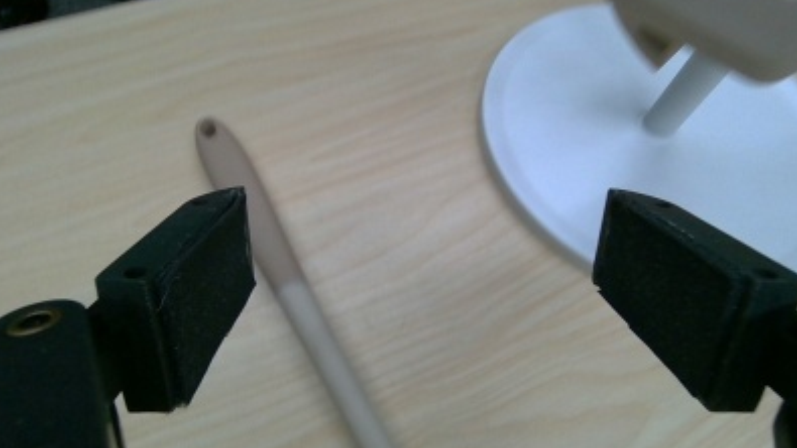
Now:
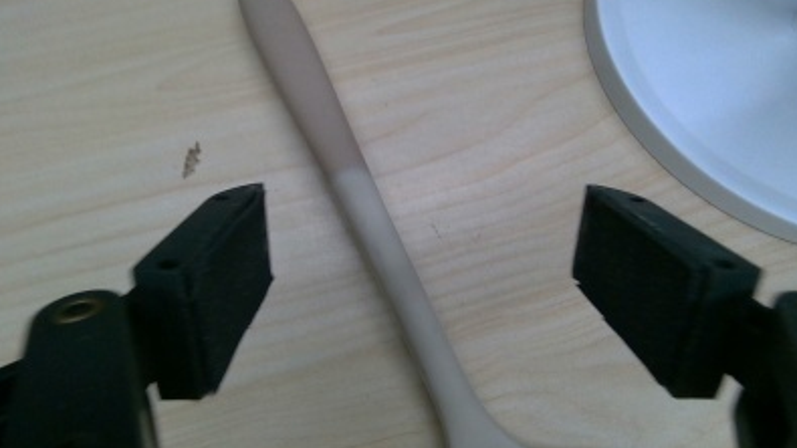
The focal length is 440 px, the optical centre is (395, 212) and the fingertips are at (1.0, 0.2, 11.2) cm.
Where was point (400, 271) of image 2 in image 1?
[335, 363]
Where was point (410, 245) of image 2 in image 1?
[346, 338]
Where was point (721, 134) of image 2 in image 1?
[588, 217]
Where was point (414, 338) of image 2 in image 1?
[349, 416]
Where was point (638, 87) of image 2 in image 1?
[521, 186]
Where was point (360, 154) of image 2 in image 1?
[299, 267]
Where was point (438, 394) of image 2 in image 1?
out of view
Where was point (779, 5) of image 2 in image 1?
[624, 107]
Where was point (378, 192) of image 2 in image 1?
[315, 297]
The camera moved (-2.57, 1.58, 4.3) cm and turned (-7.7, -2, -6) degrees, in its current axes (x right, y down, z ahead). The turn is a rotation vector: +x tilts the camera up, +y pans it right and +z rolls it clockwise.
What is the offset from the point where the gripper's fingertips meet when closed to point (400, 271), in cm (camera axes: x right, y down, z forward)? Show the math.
In image 1: (335, 363)
Lens distortion: small
With the camera's turn undone = (335, 363) rotated by (7.7, 2, 6) degrees = (341, 293)
Parallax in x = 341 - 400 = -59 px
Pixels from centre = 341 - 395 = -54 px
Depth = (focal length × move right - pixels from centre × move ahead) / parallax = (440 × (-2.57) - (-54) × 4.3) / (-59) = (-1130.8 - (-232.2)) / (-59) = -898.6 / (-59) = 15.2 cm
Right of the camera = (x - centre x) × depth / focal length = (400 - 395) × 15.2 / 440 = 0.2 cm
Down from the camera = (y - centre y) × depth / focal length = (271 - 212) × 15.2 / 440 = 2.0 cm
From the fingertips = (right, down, depth) - fingertips = (0.2, 2.0, 15.2) - (1.0, 0.2, 11.2) = (-0.8, 1.8, 4.0) cm
Between the fingers? no
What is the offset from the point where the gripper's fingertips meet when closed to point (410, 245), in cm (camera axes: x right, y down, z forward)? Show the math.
In image 1: (346, 338)
Lens distortion: small
With the camera's turn undone = (346, 338) rotated by (7.7, 2, 6) degrees = (353, 271)
Parallax in x = 353 - 410 = -57 px
Pixels from centre = 353 - 395 = -42 px
Depth = (focal length × move right - pixels from centre × move ahead) / parallax = (440 × (-2.57) - (-42) × 4.3) / (-57) = (-1130.8 - (-180.6)) / (-57) = -950.2 / (-57) = 16.7 cm
Right of the camera = (x - centre x) × depth / focal length = (410 - 395) × 16.7 / 440 = 0.6 cm
Down from the camera = (y - centre y) × depth / focal length = (245 - 212) × 16.7 / 440 = 1.3 cm
From the fingertips = (right, down, depth) - fingertips = (0.6, 1.3, 16.7) - (1.0, 0.2, 11.2) = (-0.4, 1.1, 5.5) cm
Between the fingers? no
